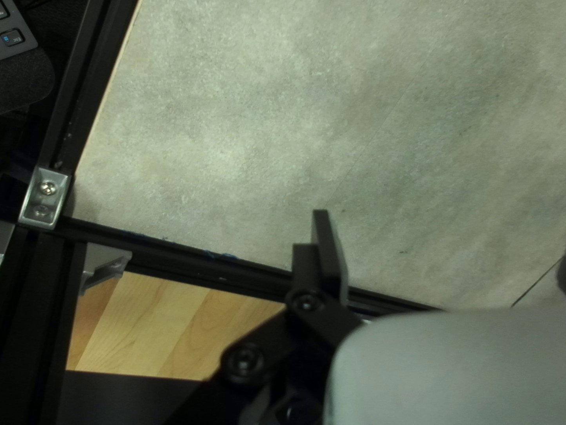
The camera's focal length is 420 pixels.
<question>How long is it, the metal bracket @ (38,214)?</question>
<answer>It's about 1.3 in long.</answer>
